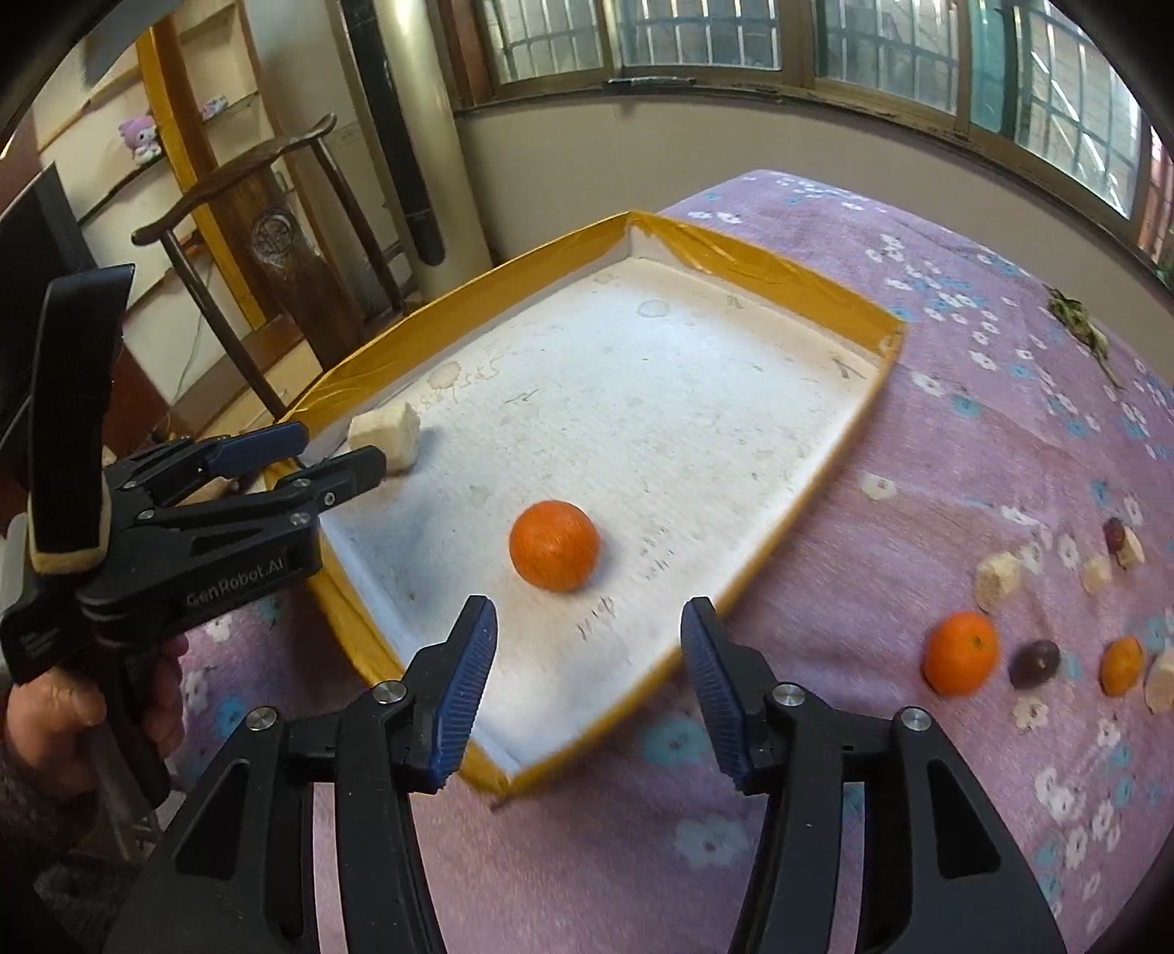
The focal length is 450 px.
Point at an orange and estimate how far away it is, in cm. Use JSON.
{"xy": [552, 538], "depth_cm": 16.1}
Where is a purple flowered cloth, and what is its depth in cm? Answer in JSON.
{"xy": [963, 475], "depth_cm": 18.4}
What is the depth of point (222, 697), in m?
0.16
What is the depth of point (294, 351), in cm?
122.1
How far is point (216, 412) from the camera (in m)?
1.15
